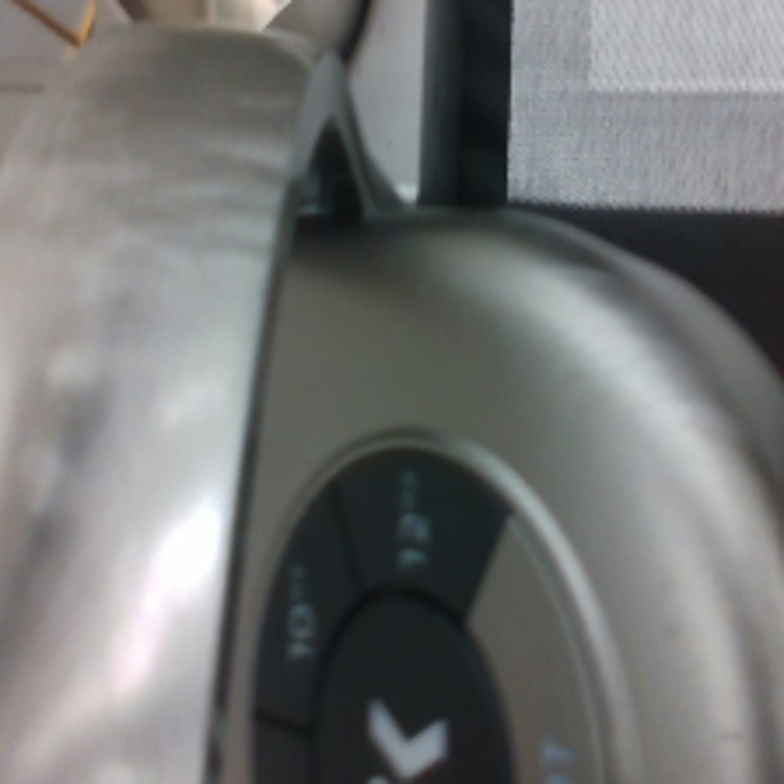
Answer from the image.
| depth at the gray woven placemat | 45.0 centimeters. |
